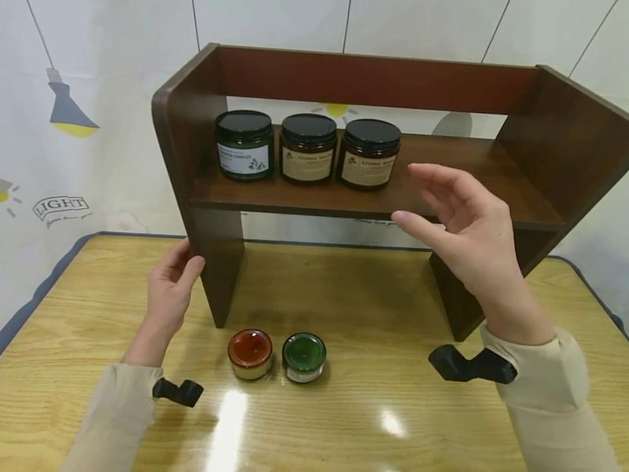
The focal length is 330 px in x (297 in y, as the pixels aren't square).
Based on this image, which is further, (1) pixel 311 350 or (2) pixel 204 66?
(1) pixel 311 350

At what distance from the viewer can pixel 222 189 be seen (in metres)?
0.346

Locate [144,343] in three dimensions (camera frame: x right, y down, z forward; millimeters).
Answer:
(-188, 132, 359)

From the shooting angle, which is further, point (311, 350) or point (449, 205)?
point (311, 350)

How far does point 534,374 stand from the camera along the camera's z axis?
9.95 inches

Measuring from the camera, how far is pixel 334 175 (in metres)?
0.380

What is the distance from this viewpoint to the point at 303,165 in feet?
1.095

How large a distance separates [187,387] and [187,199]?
0.240 m

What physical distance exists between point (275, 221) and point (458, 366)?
1.450 feet

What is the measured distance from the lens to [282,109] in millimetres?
497

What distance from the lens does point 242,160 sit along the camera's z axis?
0.331 m

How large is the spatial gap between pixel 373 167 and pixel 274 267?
0.372m

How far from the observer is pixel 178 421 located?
16.63 inches

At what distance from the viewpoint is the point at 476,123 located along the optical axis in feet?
1.691

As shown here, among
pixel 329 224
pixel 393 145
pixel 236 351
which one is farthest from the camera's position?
pixel 329 224

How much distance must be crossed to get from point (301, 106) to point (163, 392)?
451 mm

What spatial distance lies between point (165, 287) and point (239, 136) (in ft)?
0.687

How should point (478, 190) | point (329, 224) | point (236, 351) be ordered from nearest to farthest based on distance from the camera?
point (478, 190), point (236, 351), point (329, 224)

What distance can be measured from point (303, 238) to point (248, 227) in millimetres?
112

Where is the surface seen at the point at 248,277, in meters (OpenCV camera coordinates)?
(-0.126, 0.088, 0.623)

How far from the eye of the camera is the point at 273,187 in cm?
35.8

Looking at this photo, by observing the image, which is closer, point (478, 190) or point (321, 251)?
point (478, 190)

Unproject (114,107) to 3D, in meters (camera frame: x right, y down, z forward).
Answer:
(-0.295, -0.211, 0.478)
